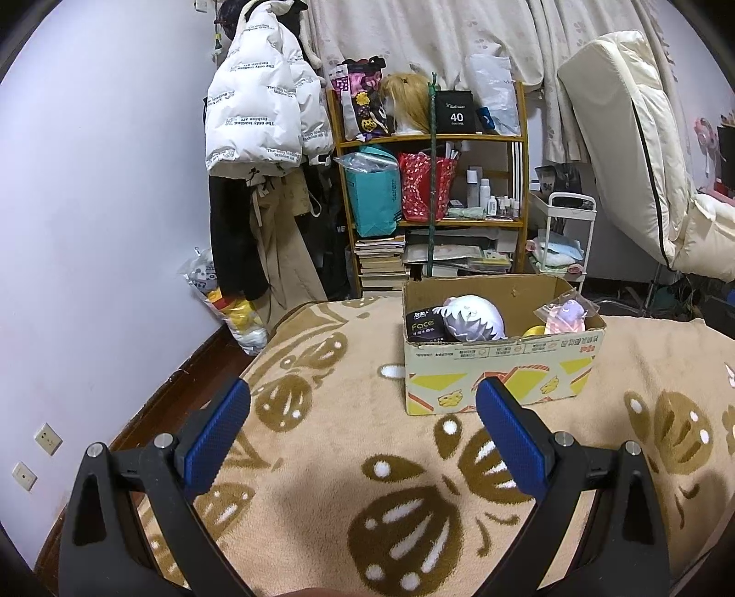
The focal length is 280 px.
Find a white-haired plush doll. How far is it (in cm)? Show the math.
Pixel: (473, 317)
Endpoints: (466, 295), (471, 342)
Span in the image = √((471 − 466)² + (342 − 295)²) = 47 px
Actual span ≈ 4.6 cm
Depth = focal length × actual span ÷ span in the image = 280 × 4.6 ÷ 47 = 27.4 cm
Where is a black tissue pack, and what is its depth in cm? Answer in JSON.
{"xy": [423, 324], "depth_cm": 32.3}
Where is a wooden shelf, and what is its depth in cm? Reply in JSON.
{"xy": [475, 137], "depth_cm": 81.7}
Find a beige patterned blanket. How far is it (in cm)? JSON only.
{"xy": [349, 459], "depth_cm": 27.3}
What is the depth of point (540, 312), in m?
0.296
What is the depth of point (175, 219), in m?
0.899
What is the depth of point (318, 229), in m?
1.156
